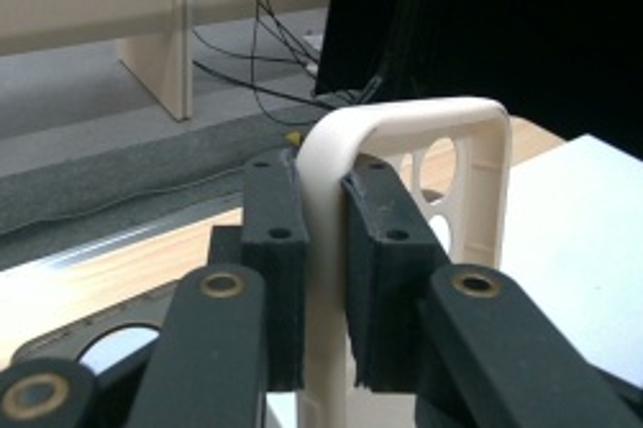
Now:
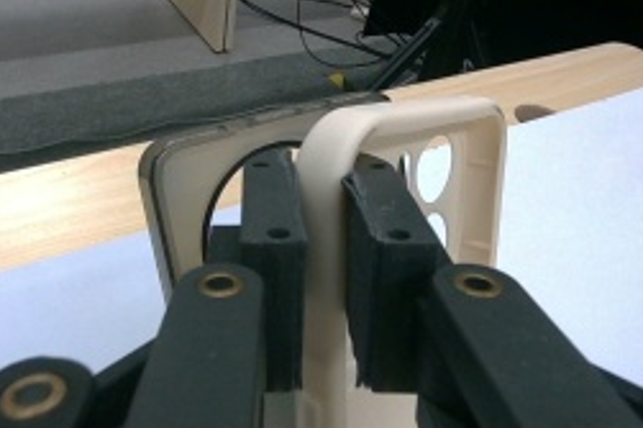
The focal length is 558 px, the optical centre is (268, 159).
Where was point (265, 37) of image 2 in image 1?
[223, 101]
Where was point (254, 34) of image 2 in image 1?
[213, 99]
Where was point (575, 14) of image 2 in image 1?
[500, 67]
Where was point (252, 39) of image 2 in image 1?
[211, 104]
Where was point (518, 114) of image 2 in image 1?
hidden
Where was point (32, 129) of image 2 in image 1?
[0, 213]
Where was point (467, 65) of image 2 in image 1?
hidden
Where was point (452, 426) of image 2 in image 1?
on the gripper
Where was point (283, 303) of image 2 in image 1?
on the gripper
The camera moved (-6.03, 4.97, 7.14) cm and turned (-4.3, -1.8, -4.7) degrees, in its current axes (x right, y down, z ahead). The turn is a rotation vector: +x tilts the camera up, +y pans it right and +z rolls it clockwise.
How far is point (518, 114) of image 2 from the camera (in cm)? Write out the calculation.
In image 1: hidden, so can't triangulate
Depth ≈ 48.2 cm
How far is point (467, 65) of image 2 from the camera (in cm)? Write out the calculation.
In image 1: hidden, so can't triangulate
Depth ≈ 150.9 cm
